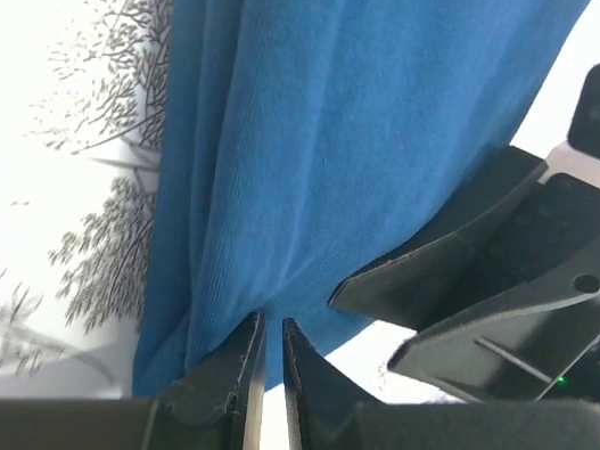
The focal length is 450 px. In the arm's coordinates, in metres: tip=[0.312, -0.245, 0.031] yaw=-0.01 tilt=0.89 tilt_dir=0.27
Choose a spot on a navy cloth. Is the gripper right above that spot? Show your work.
Navy cloth: at (330, 116)
Spot straight below the gripper: (261, 320)
Error right in the image ≈ 0.026 m
Error up in the image ≈ 0.062 m
Image right, in the arm's axes = (cos(yaw), sin(yaw)) = (cos(-0.01), sin(-0.01)) = (1.000, -0.010)
Image up, in the arm's axes = (-sin(yaw), cos(yaw)) = (0.010, 1.000)
Move = error right × image right + error up × image up = 0.026 × (1.000, -0.010) + 0.062 × (0.010, 1.000) = (0.027, 0.062) m
Target = tip + move = (0.312, -0.245) + (0.027, 0.062) = (0.339, -0.183) m
Length of the move = √(0.027² + 0.062²) = 0.068 m
Lined up (within 0.02 m)? 0.068 ≥ 0.02, so no
